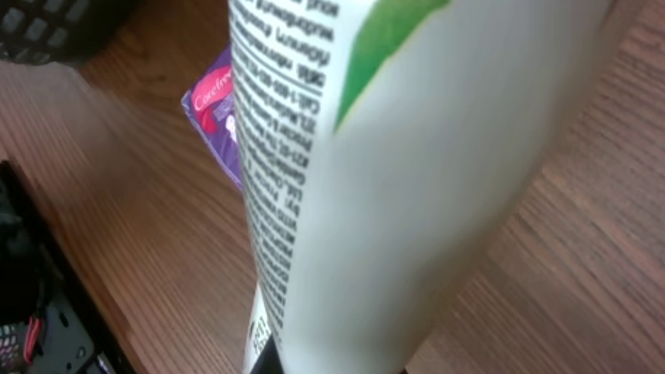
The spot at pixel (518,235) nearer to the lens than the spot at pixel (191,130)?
Yes.
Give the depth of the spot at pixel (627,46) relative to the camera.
The depth is 309 millimetres.
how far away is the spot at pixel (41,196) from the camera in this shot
I'd estimate 497 millimetres.
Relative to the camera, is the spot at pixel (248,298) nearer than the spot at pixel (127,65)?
Yes.
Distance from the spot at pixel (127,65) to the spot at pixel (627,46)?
Best guess: 433 millimetres.
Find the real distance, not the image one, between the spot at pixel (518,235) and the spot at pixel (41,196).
About 470 millimetres apart.
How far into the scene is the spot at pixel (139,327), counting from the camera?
434 millimetres from the camera.
